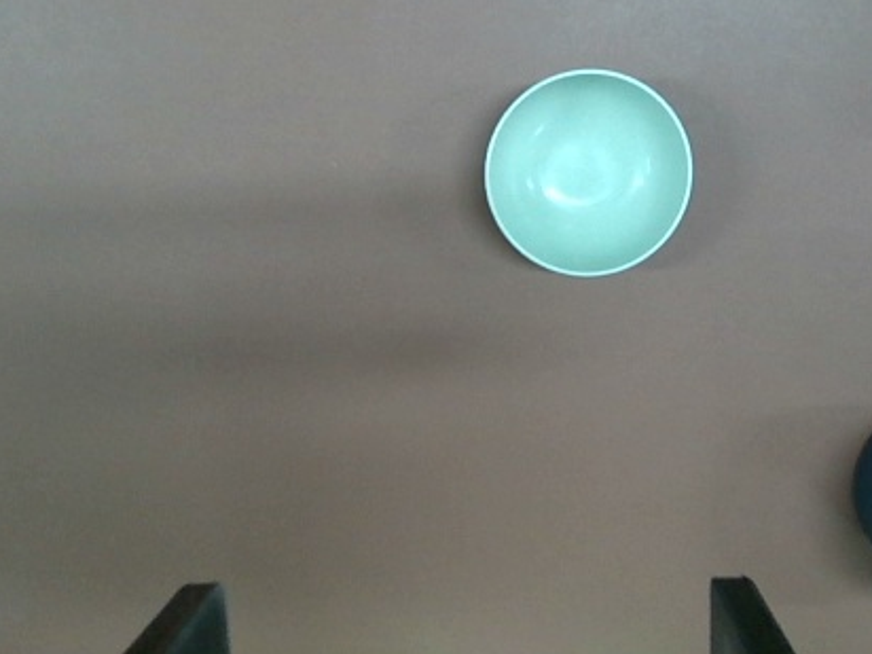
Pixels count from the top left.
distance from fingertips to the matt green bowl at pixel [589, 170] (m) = 0.441
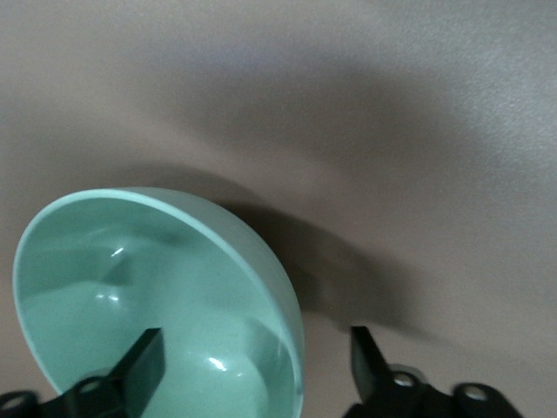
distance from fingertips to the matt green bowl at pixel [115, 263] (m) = 0.088
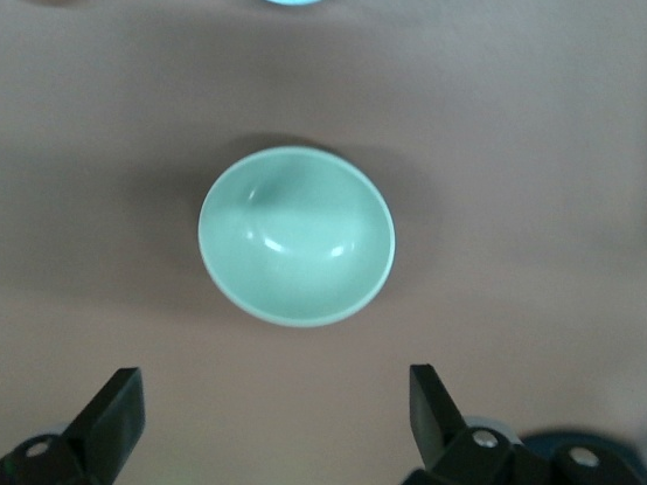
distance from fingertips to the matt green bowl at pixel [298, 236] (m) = 0.192
